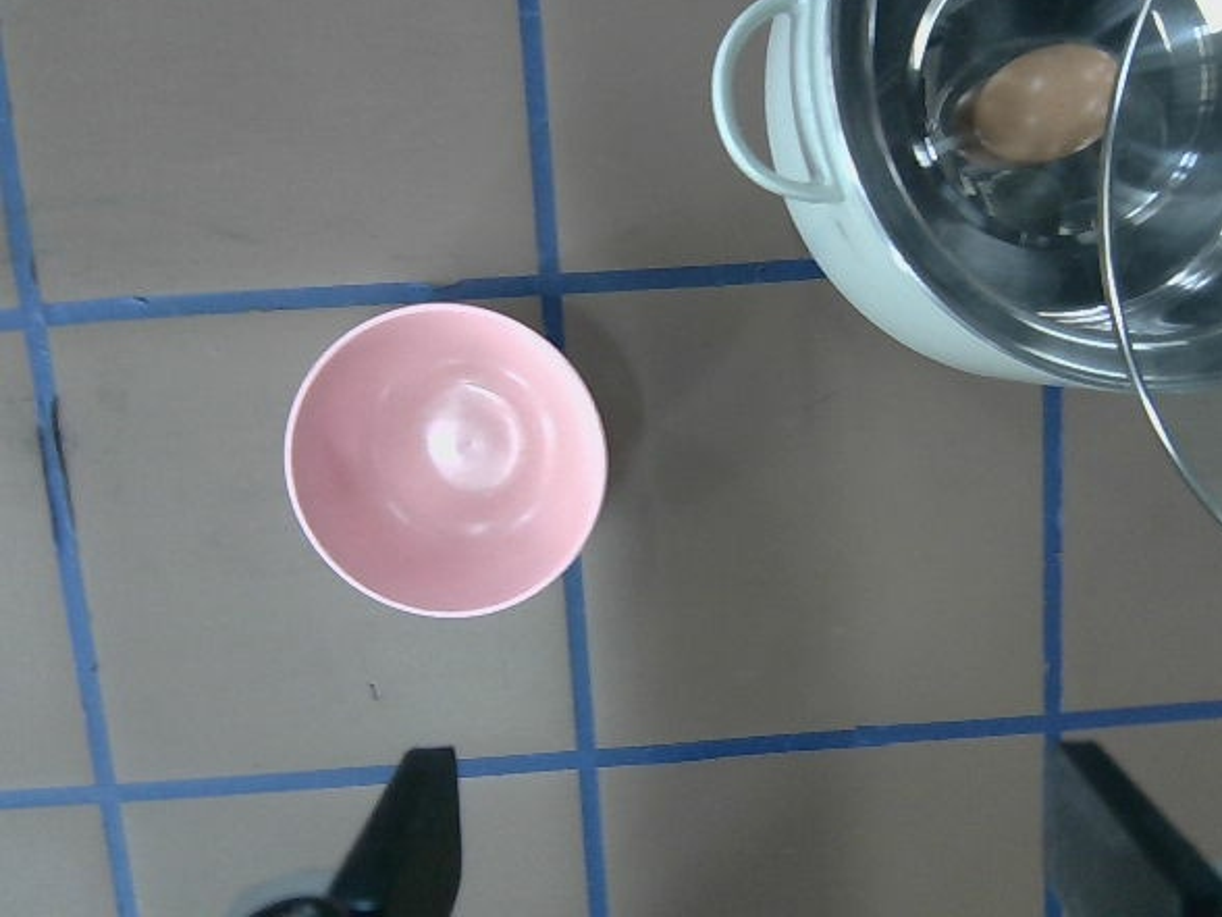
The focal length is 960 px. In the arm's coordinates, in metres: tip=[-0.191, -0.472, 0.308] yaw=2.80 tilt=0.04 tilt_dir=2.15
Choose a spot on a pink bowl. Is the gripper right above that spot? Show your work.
Pink bowl: pixel (445, 437)
Where the gripper would land: (674, 457)
Offset right in the picture: about -0.107 m
Offset up in the picture: about 0.013 m
Picture right, in the arm's axes = (cos(yaw), sin(yaw)) = (cos(2.80), sin(2.80)) = (-0.942, 0.335)
Picture up, in the arm's axes = (-sin(yaw), cos(yaw)) = (-0.335, -0.942)
Move = offset right * picture right + offset up * picture up = -0.107 * (-0.942, 0.335) + 0.013 * (-0.335, -0.942) = (0.096, -0.048) m
New position = tip + move = (-0.191, -0.472) + (0.096, -0.048) = (-0.095, -0.520) m
Length of the move = sqrt(0.096^2 + (-0.048)^2) = 0.107 m
Lined up (within 0.02 m)? 0.107 >= 0.02, so no
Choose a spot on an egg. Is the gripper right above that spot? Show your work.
Egg: pixel (1042, 111)
Where the gripper would land: (674, 457)
Offset right in the picture: about 0.143 m
Offset up in the picture: about 0.148 m
Picture right, in the arm's axes = (cos(yaw), sin(yaw)) = (cos(2.80), sin(2.80)) = (-0.942, 0.335)
Picture up, in the arm's axes = (-sin(yaw), cos(yaw)) = (-0.335, -0.942)
Move = offset right * picture right + offset up * picture up = 0.143 * (-0.942, 0.335) + 0.148 * (-0.335, -0.942) = (-0.184, -0.092) m
New position = tip + move = (-0.191, -0.472) + (-0.184, -0.092) = (-0.375, -0.564) m
Length of the move = sqrt((-0.184)^2 + (-0.092)^2) = 0.206 m
Lined up (within 0.02 m)? 0.206 >= 0.02, so no
